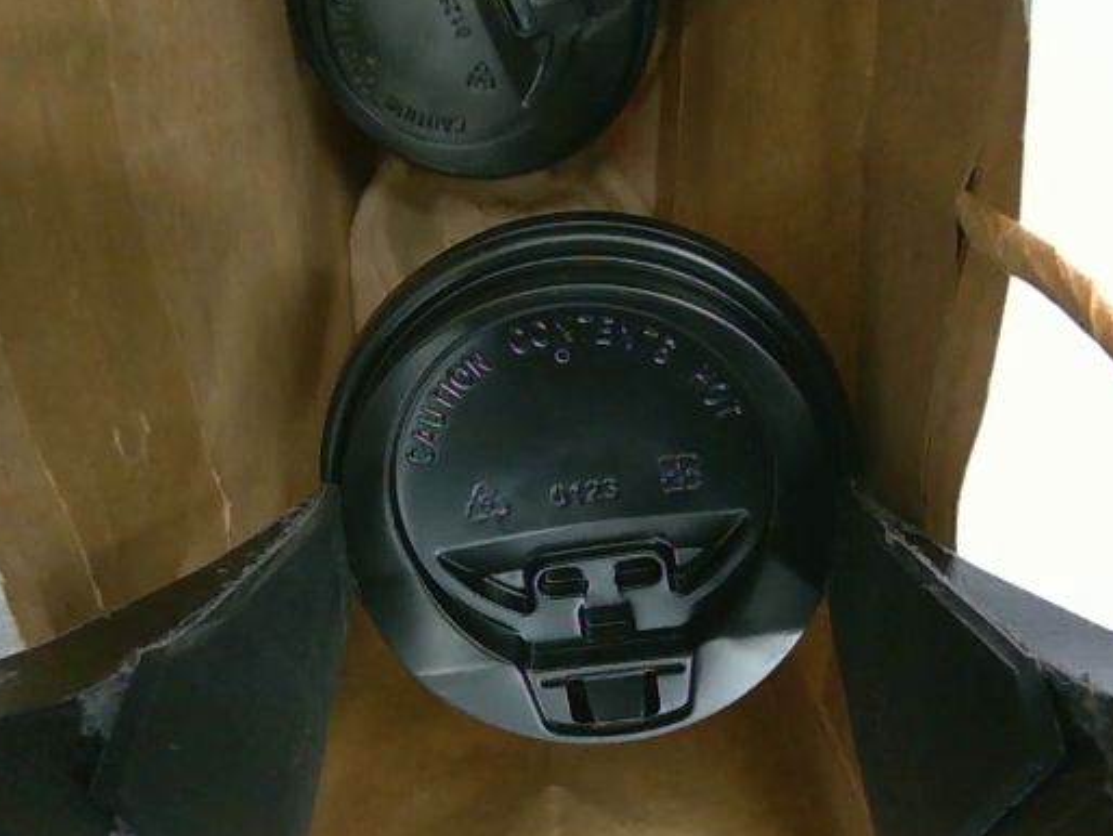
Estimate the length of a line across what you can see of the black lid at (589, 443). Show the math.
Physical size ≈ 8.5 cm
Opposite edges: (521, 733), (643, 219)
Size in the image = √((643 − 521)² + (733 − 219)²) = 528 px
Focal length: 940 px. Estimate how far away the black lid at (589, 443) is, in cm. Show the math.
Depth = focal length × physical size ÷ size in the image = 940 × 8.5 ÷ 528 = 15.1 cm
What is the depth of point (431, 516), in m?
0.144
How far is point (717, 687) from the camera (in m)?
0.153
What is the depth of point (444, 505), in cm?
14.4
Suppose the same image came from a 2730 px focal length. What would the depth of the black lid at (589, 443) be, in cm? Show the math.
Depth = focal length × physical size ÷ size in the image = 2730 × 8.5 ÷ 528 = 43.9 cm
